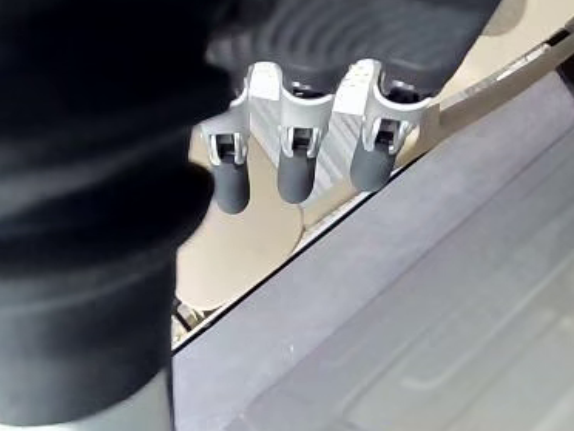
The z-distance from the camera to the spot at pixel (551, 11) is 0.300 metres.
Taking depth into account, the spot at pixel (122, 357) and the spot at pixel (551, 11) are 0.336 metres apart.
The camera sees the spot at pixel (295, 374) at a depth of 0.588 metres.
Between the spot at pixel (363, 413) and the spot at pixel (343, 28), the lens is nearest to the spot at pixel (343, 28).
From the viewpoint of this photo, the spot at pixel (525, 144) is 0.693 metres away.
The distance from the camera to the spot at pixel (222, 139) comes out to 0.166 metres.
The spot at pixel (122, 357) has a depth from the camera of 0.062 metres.
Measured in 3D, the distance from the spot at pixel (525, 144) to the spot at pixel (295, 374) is 0.470 metres.
